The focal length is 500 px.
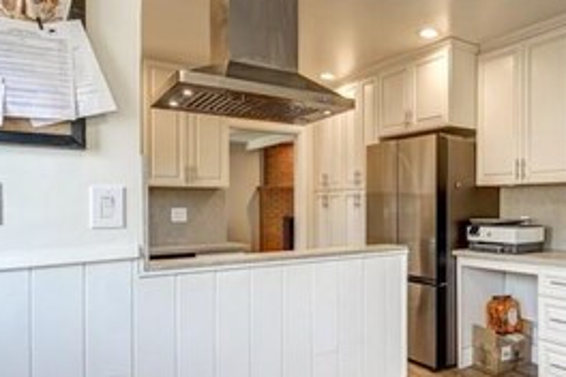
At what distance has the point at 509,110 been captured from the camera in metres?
3.24

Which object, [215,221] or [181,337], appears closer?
[181,337]

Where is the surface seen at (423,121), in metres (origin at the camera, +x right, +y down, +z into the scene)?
(1.10, -0.52, 3.67)

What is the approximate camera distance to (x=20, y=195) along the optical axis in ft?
5.42

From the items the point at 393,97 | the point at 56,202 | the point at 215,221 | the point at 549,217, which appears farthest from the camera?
the point at 215,221

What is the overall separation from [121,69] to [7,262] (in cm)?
63

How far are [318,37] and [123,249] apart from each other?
2.43 meters

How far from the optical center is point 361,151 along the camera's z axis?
4.50m

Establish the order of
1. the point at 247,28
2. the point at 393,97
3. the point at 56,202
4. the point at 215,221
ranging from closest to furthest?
the point at 56,202, the point at 247,28, the point at 393,97, the point at 215,221

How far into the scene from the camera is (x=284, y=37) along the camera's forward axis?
228cm

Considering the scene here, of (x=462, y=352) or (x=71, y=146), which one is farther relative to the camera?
(x=462, y=352)

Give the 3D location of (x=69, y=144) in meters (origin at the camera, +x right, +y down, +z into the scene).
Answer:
(-0.55, -0.12, 1.69)

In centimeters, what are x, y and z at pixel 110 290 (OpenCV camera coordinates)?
(-47, 31, 174)

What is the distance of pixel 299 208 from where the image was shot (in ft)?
17.1

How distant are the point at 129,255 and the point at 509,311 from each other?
2628mm

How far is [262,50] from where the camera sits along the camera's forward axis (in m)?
2.25

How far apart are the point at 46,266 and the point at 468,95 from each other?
9.45 feet

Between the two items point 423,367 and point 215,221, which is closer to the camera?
point 423,367

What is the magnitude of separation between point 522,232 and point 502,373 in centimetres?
105

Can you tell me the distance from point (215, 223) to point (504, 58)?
3086 mm

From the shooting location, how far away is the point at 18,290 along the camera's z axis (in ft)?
5.39

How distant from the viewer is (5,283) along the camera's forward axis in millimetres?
1630

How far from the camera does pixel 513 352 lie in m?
3.27
